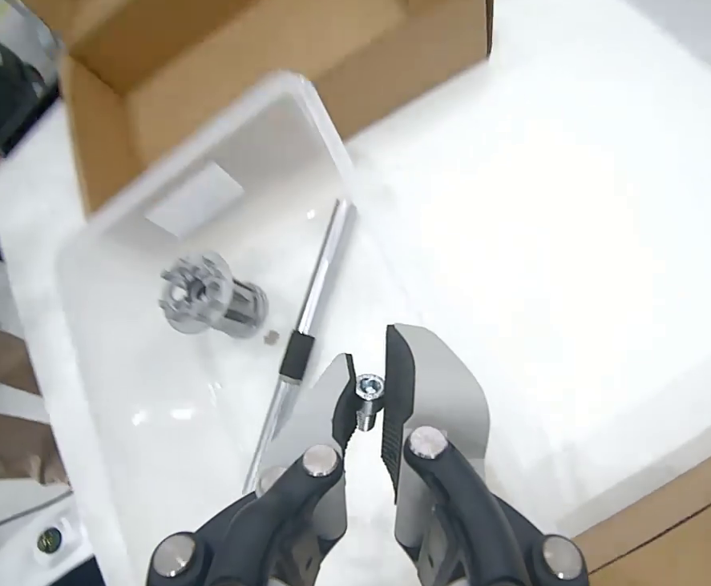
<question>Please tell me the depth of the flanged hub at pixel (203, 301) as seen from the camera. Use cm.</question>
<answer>Roughly 27.3 cm.</answer>
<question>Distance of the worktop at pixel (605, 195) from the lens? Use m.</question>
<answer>Roughly 0.235 m.</answer>
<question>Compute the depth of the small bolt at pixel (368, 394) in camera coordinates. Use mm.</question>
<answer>Roughly 120 mm.</answer>
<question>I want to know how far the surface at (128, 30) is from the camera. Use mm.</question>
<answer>Roughly 387 mm.</answer>
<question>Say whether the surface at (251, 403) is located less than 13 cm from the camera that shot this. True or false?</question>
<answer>False.</answer>
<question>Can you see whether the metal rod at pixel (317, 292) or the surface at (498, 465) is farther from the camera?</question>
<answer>The metal rod at pixel (317, 292).</answer>
